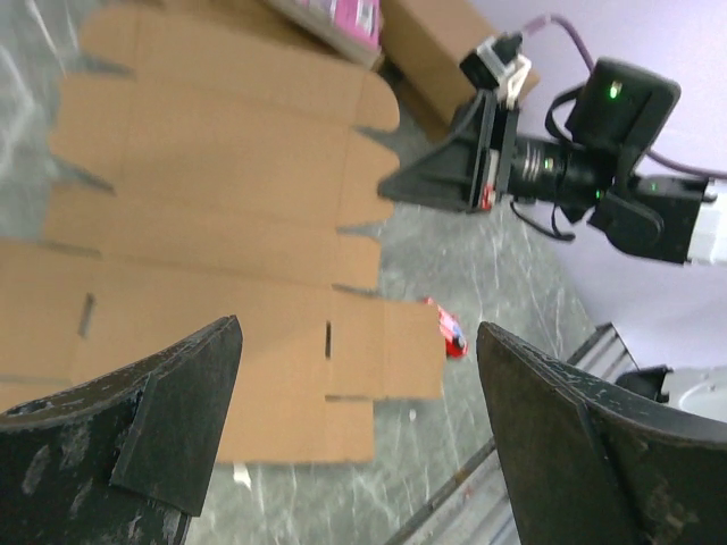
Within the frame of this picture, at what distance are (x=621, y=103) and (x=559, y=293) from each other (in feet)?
1.304

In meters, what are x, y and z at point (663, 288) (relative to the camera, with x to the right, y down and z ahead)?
(0.465, 0.021, 0.679)

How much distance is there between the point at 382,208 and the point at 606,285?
20.82 inches

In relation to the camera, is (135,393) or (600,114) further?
(600,114)

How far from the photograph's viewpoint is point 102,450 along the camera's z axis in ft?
0.239

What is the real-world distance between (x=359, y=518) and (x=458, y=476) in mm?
124

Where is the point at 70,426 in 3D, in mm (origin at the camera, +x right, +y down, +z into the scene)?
(-42, 22, 64)

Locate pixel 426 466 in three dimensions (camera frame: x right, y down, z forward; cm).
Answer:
(6.1, 18.2, 42.3)

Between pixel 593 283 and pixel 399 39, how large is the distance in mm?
504

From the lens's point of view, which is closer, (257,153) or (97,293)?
(97,293)

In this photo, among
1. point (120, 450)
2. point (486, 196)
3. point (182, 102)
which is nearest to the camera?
point (120, 450)

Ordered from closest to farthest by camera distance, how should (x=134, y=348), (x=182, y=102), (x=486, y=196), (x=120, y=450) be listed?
1. (x=120, y=450)
2. (x=134, y=348)
3. (x=182, y=102)
4. (x=486, y=196)

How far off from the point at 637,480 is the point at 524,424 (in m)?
0.044

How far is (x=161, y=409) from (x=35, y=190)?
0.313m

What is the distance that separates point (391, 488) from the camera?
393mm

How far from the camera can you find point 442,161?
1.253ft

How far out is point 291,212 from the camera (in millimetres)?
364

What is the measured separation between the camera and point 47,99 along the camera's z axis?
0.352 metres

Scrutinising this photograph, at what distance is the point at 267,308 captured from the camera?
355 mm

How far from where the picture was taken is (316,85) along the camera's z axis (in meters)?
0.363

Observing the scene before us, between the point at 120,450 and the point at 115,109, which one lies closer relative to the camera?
the point at 120,450

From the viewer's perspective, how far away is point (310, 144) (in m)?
0.367

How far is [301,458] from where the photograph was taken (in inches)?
13.32
